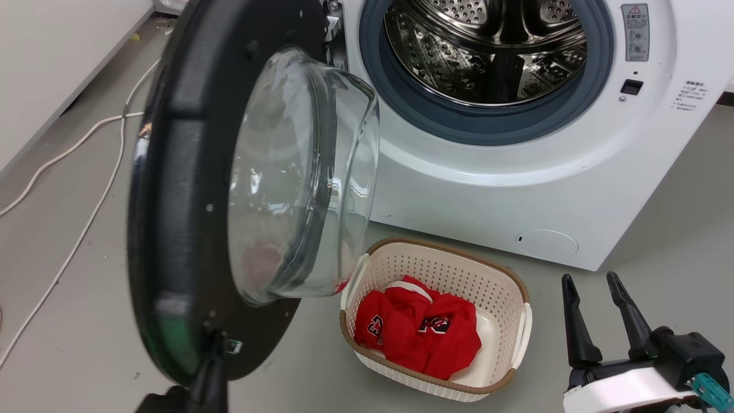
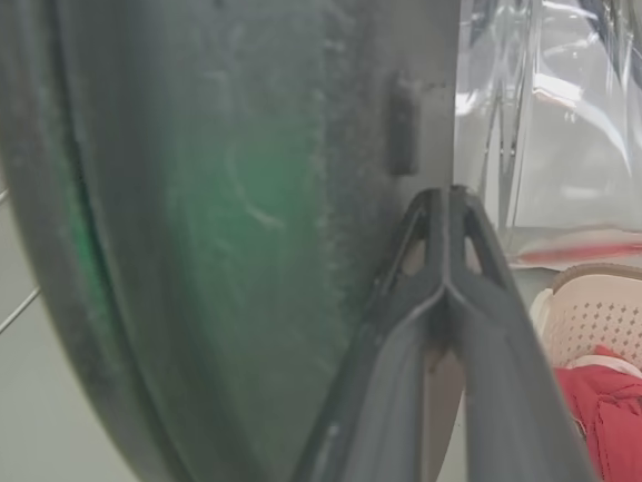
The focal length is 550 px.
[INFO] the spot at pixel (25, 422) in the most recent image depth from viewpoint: 72.4cm.
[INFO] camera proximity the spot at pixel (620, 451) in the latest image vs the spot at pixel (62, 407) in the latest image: The spot at pixel (620, 451) in the latest image.
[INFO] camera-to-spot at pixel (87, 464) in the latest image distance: 67.2cm.
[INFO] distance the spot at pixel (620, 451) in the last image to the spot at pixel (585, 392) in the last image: 6.7cm.
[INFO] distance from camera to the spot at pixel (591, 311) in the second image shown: 56.9cm.
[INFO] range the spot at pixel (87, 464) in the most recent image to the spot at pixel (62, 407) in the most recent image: 8.9cm.
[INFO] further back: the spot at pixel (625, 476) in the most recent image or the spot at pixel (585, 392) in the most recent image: The spot at pixel (585, 392) in the most recent image.
